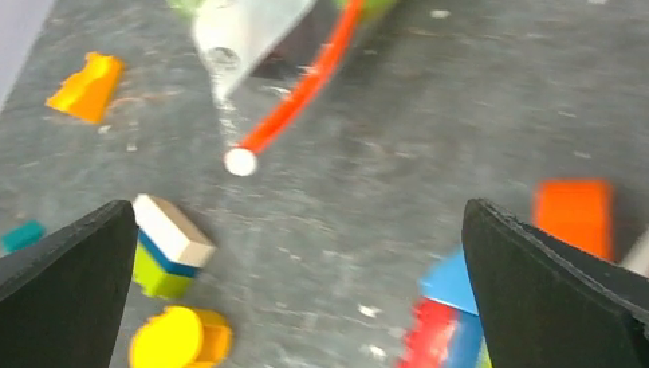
Is pixel x=164, y=210 or pixel x=569, y=58 the nearer one?
Pixel x=569, y=58.
Is pixel x=14, y=0 or pixel x=317, y=18 the nearer one?
Pixel x=317, y=18.
Is pixel x=184, y=90 or pixel x=448, y=136 the nearer one?
Pixel x=448, y=136.
Along the viewing direction, how far away is pixel x=646, y=309? Spell it out.
Eight centimetres.
I'd like to know the distance between pixel x=317, y=18 and pixel x=14, y=0. Spell it out.
Fifty-one centimetres.
How far off is pixel x=184, y=90 from pixel x=569, y=58? Spell it out.
Thirty-one centimetres.
